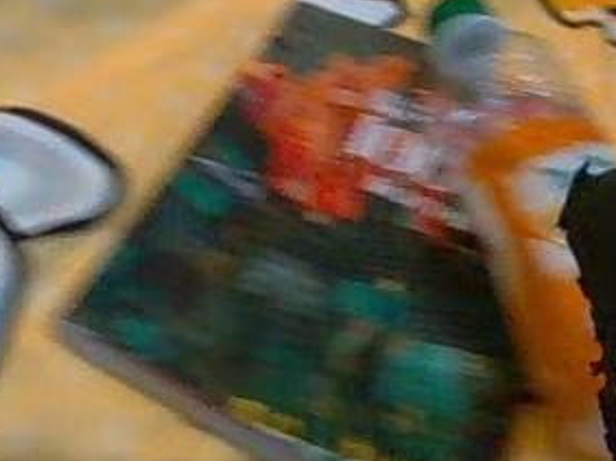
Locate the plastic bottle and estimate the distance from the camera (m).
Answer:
[510, 158], 0.297 m
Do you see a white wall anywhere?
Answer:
no
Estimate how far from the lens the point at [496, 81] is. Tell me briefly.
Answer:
From where the picture was taken, the point at [496, 81] is about 0.331 m away.
